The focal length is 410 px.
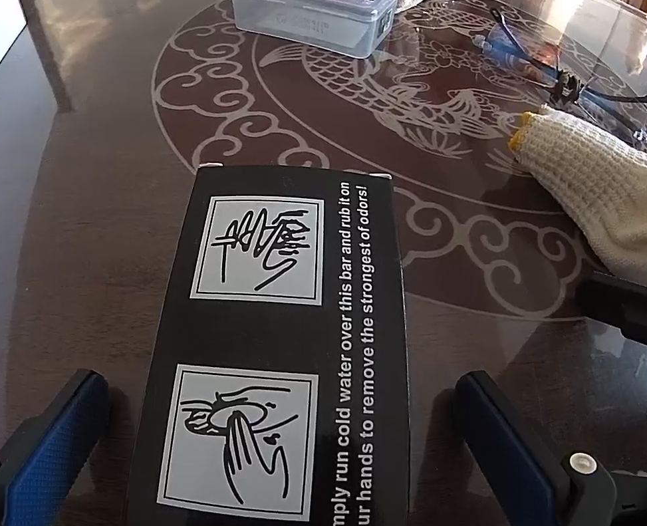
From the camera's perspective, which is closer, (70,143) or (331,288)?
(331,288)

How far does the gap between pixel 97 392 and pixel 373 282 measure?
0.266ft

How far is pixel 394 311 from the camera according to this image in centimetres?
9.5

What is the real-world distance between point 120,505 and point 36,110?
0.207 metres

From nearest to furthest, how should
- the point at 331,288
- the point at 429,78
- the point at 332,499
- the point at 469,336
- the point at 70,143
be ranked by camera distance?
the point at 332,499 < the point at 331,288 < the point at 469,336 < the point at 70,143 < the point at 429,78

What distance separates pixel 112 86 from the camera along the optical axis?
0.626 ft

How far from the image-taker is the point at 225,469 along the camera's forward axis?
0.073 meters

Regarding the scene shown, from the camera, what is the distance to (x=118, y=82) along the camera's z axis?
7.61 inches

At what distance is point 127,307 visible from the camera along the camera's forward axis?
12.6 cm

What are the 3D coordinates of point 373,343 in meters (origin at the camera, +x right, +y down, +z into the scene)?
(0.011, 0.018, 0.090)

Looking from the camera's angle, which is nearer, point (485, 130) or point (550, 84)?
point (485, 130)

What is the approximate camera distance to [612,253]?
14.1 centimetres

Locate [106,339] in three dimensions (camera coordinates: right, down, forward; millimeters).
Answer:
(-70, 25, 119)

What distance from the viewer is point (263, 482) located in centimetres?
7.2

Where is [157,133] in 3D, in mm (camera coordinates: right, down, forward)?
(-75, -59, 171)

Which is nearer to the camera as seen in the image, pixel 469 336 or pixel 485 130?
pixel 469 336

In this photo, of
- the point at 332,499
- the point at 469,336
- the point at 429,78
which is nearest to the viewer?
the point at 332,499

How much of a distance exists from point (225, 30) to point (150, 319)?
0.648 feet

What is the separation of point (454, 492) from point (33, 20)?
1.424 feet

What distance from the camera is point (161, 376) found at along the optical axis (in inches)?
3.23

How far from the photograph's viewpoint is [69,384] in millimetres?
92

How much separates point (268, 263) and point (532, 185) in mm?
140
